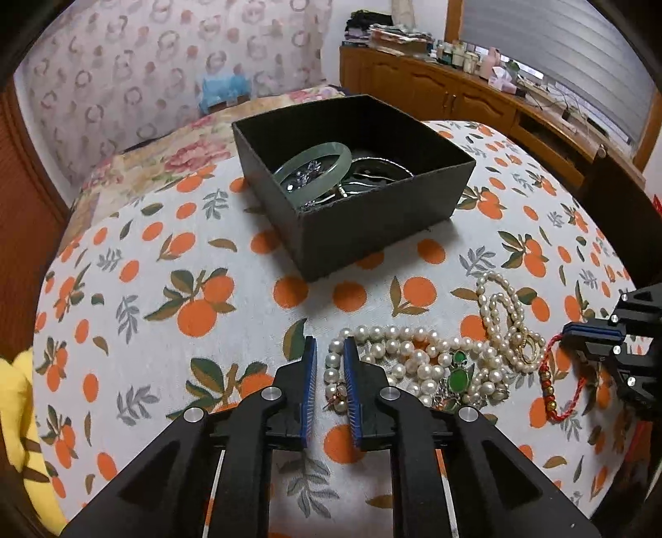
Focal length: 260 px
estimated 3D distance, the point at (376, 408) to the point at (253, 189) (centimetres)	17.4
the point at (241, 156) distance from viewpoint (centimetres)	17.0
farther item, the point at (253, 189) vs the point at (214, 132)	point at (214, 132)
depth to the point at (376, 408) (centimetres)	7.5
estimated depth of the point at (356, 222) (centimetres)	12.5
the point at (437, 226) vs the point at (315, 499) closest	point at (315, 499)
